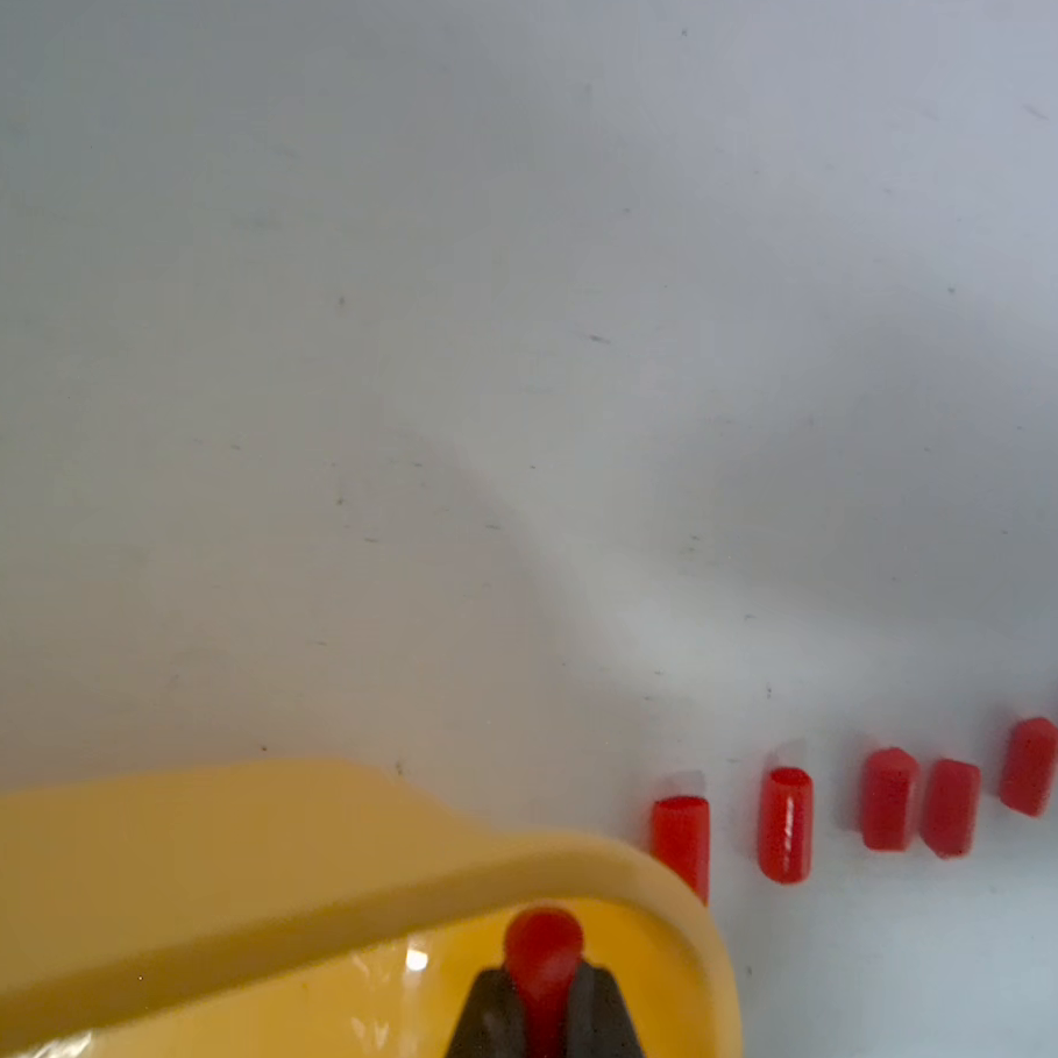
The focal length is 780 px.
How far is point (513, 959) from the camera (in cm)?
8.9
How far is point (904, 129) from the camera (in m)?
0.174
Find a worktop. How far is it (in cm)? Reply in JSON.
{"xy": [176, 359], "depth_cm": 11.9}
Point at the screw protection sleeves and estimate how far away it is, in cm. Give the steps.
Position in the image: (786, 828)
Endpoints: (781, 882), (790, 767)
Size in the image = sqrt((790 - 781)^2 + (882 - 767)^2) = 115 px
Real size ≈ 2.6 cm
Distance = focal length * real size / size in the image = 780 * 2.6 / 115 = 17.6 cm
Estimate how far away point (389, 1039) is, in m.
0.148
